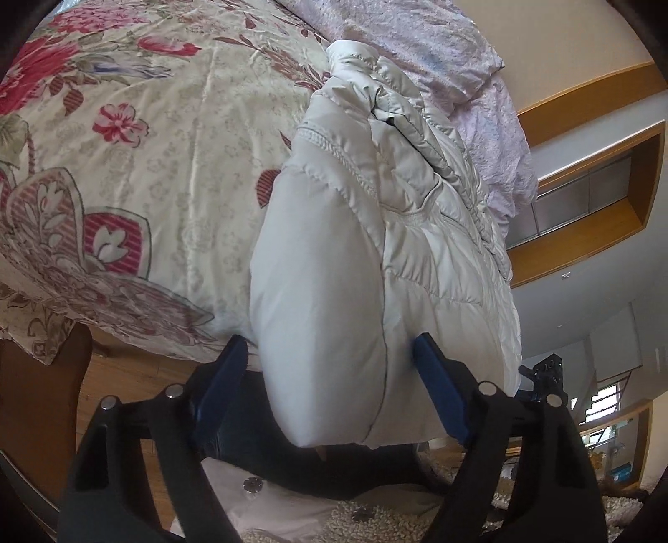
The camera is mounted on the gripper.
[INFO] pixel [182, 152] depth (from camera): 0.083 m
[INFO] deeper of pixel [448, 80] and pixel [286, 105]: Pixel [448, 80]
[INFO] pixel [521, 102] depth from viewpoint: 0.514 m
[INFO] pixel [390, 281] → pixel [448, 80] length: 0.576 m
[INFO] camera depth of pixel [396, 355]: 0.100 m
[INFO] pixel [330, 113] depth estimate: 0.132 m
[INFO] camera depth of pixel [390, 281]: 0.112 m
[INFO] pixel [330, 113] to pixel [286, 105] dist: 0.043 m
